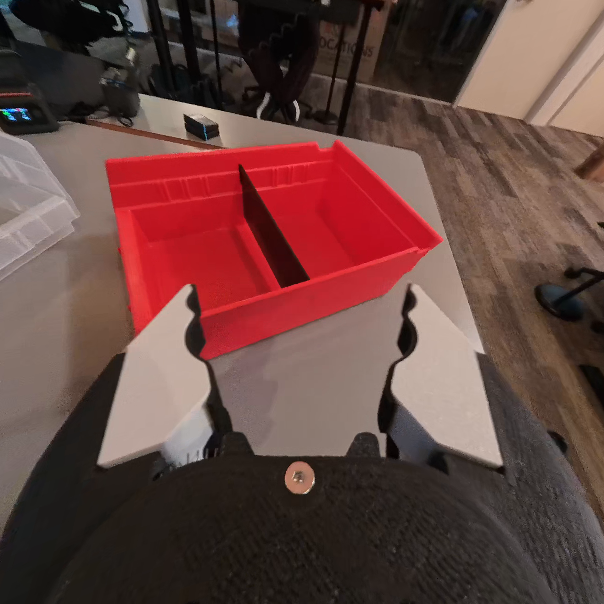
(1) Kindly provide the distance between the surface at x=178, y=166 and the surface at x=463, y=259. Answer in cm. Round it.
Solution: 165 cm
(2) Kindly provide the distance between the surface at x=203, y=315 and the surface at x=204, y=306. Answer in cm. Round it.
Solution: 13 cm
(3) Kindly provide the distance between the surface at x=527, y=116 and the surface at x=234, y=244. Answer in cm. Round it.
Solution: 466 cm
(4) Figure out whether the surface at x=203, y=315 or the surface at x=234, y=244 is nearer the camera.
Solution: the surface at x=203, y=315
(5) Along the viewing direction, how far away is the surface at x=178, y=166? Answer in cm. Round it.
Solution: 28 cm
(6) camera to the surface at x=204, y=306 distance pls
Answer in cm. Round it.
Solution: 29 cm
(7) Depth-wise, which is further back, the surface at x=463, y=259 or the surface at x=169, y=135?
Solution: the surface at x=463, y=259
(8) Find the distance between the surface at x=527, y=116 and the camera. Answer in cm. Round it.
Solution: 319 cm
